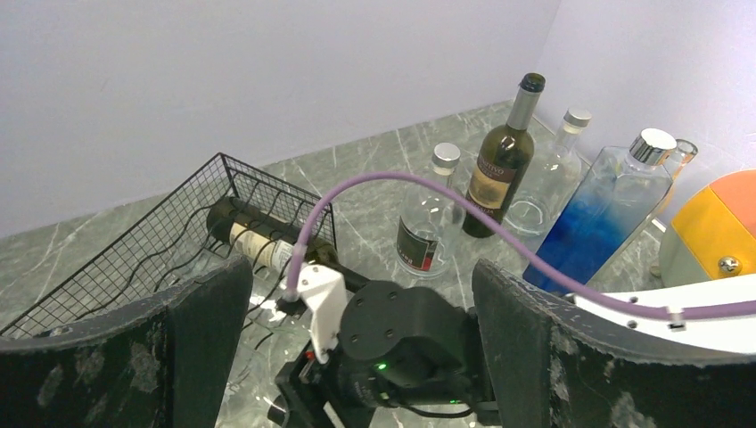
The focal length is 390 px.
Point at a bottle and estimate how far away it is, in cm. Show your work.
Position in the image: (623, 187)
Opposite edges: (582, 182), (642, 220)
Apparent size = sqrt((642 - 582)^2 + (220 - 182)^2) = 71 px
Real size: about 7.6 cm
Distance from the camera = focal length * real size / apparent size = 390 * 7.6 / 71 = 41.7 cm
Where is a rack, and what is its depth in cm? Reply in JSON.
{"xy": [166, 250], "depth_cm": 62.6}
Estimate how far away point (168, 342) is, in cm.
8.7
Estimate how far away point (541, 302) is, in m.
0.097
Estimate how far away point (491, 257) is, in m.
0.656
